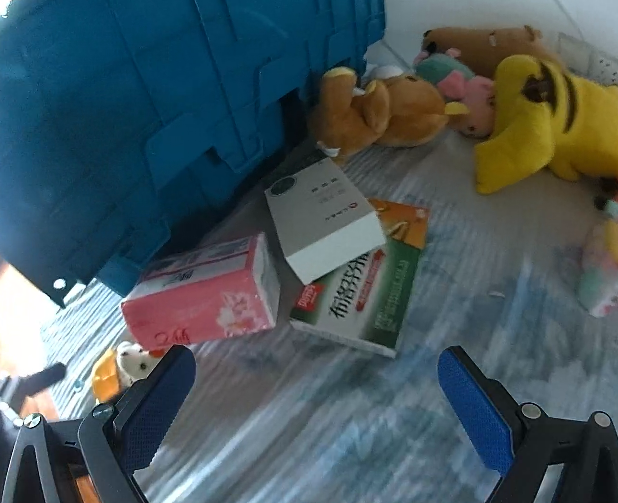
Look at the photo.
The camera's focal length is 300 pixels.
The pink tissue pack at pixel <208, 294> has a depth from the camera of 19.1 cm.
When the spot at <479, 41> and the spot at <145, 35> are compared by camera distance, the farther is the spot at <479, 41>.
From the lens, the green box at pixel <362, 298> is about 22.2 cm away.
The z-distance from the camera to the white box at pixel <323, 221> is 23.0 cm.
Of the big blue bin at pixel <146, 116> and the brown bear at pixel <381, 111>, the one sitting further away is the brown bear.
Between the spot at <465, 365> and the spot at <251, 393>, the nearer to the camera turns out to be the spot at <465, 365>.
